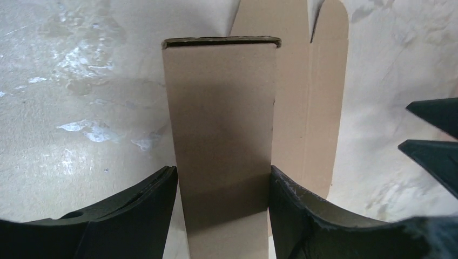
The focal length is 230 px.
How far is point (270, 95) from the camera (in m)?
0.112
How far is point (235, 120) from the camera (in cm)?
11.3
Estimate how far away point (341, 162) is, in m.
0.308
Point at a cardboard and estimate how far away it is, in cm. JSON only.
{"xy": [220, 69], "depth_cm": 10.2}
